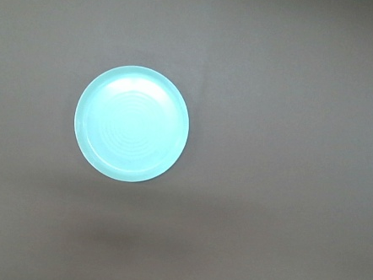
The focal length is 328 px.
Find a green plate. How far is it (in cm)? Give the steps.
Location: (132, 123)
Opposite edges: (74, 124), (189, 124)
Apparent span = 189 - 74 = 115 px
Real span ≈ 18.7 cm
Distance = focal length * real span / apparent span = 328 * 18.7 / 115 = 53.3 cm
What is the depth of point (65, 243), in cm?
58.5
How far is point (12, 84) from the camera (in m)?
0.534
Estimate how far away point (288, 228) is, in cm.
56.7
